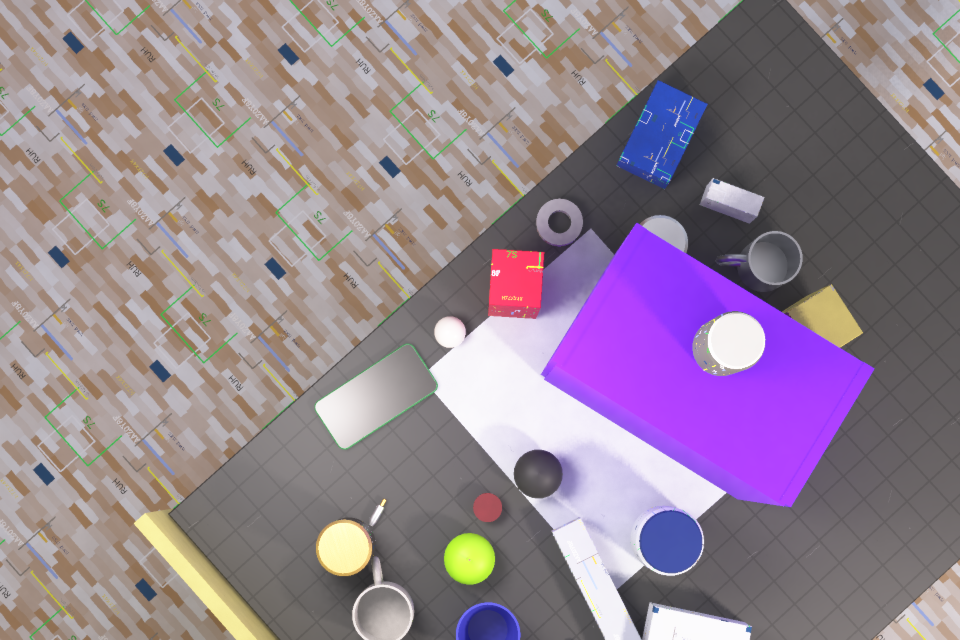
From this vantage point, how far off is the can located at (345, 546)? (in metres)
~2.70 metres

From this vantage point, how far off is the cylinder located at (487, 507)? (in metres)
~2.79 metres

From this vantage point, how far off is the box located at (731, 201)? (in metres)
~2.76 metres

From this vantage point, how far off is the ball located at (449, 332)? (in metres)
~2.78 metres

